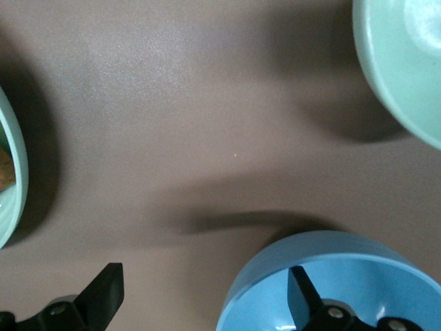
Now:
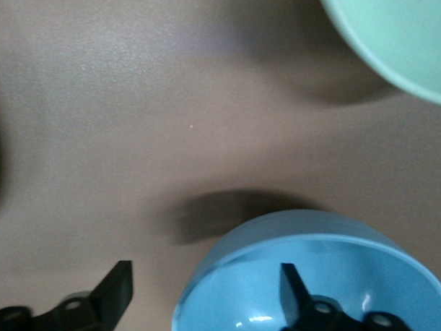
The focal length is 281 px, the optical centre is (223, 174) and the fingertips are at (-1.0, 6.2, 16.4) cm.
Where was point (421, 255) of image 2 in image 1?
[430, 271]
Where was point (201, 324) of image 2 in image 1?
out of view
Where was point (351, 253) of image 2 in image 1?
[367, 268]
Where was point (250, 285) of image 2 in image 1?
[274, 295]
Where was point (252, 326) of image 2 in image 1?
out of view
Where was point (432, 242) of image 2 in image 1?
[440, 260]
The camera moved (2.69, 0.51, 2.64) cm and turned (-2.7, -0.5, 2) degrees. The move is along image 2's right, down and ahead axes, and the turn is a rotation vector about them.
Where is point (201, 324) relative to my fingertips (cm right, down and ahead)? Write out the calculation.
Match in image 1: out of view, so can't triangulate
Depth by eye ≈ 16.2 cm
Right of the camera = (x - centre x) · depth / focal length = (201 - 223) · 16.2 / 281 = -1.3 cm
Down from the camera = (y - centre y) · depth / focal length = (324 - 174) · 16.2 / 281 = 8.6 cm
Offset = (right, down, depth) - fingertips = (-1.3, 8.6, 16.2) - (-1.0, 6.2, 16.4) = (-0.3, 2.4, -0.2) cm
Between the fingers? no
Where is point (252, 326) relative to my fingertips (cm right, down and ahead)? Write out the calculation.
Match in image 1: out of view, so can't triangulate
Depth by eye ≈ 18.7 cm
Right of the camera = (x - centre x) · depth / focal length = (252 - 223) · 18.7 / 281 = 1.9 cm
Down from the camera = (y - centre y) · depth / focal length = (326 - 174) · 18.7 / 281 = 10.1 cm
Offset = (right, down, depth) - fingertips = (1.9, 10.1, 18.7) - (-1.0, 6.2, 16.4) = (2.9, 3.9, 2.3) cm
Between the fingers? no
